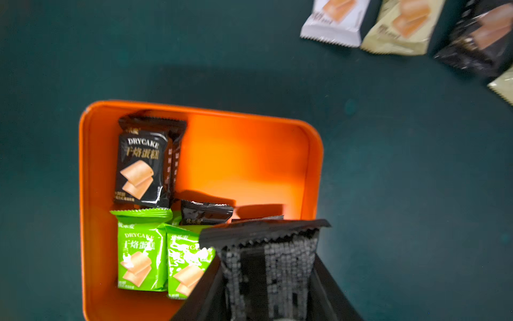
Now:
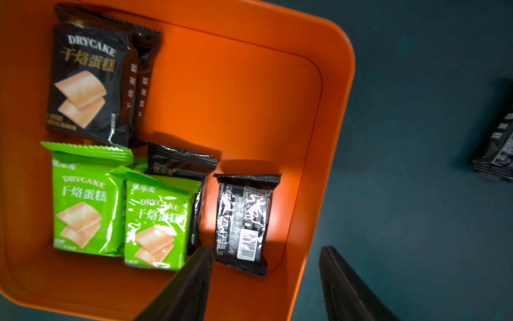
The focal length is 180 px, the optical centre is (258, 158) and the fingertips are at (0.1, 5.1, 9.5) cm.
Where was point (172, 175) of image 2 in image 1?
[200, 223]
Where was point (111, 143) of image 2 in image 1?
[157, 206]
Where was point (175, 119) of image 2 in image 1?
[199, 179]
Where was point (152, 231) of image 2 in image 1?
[187, 269]
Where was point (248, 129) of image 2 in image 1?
[254, 181]
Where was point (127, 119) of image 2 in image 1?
[166, 187]
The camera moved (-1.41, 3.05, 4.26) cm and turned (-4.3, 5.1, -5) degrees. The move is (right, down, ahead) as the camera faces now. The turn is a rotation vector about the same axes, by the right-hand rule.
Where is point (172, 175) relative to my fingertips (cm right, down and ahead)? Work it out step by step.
Match in image 1: (200, 223)
Lens distortion: small, but non-square pixels can throw off triangulation
Depth ≈ 14.2 cm
Right of the camera = (x - centre x) · depth / focal length = (172 - 258) · 14.2 / 180 = -6.8 cm
Down from the camera = (y - centre y) · depth / focal length = (175 - 158) · 14.2 / 180 = 1.3 cm
Offset = (right, down, depth) - fingertips = (-6.8, 1.3, 14.2) - (0.1, 5.1, 9.5) = (-6.9, -3.8, 4.7) cm
Is that point where the fingertips would close? no
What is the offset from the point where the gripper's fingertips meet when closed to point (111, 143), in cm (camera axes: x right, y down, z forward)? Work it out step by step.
Match in image 1: (157, 206)
Lens distortion: small, but non-square pixels can throw off triangulation
Depth ≈ 12.5 cm
Right of the camera = (x - centre x) · depth / focal length = (111 - 258) · 12.5 / 180 = -10.2 cm
Down from the camera = (y - centre y) · depth / focal length = (143 - 158) · 12.5 / 180 = -1.0 cm
Offset = (right, down, depth) - fingertips = (-10.2, -1.0, 12.5) - (0.1, 5.1, 9.5) = (-10.3, -6.1, 3.0) cm
Is that point where the fingertips would close? no
